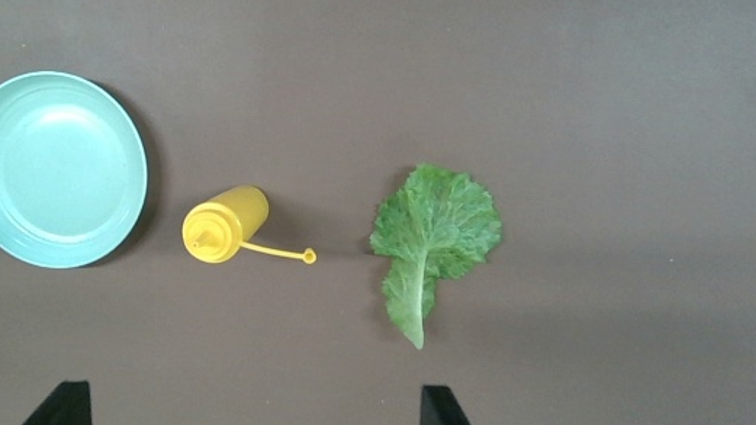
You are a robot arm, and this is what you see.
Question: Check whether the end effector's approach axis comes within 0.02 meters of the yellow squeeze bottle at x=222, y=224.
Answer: no

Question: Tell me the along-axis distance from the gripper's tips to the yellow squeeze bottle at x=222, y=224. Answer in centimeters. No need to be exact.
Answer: 26

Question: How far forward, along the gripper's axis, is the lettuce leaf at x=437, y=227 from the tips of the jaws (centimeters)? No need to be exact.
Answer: 37

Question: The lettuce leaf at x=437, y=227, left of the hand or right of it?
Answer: right

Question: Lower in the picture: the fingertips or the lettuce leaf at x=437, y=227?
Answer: the fingertips

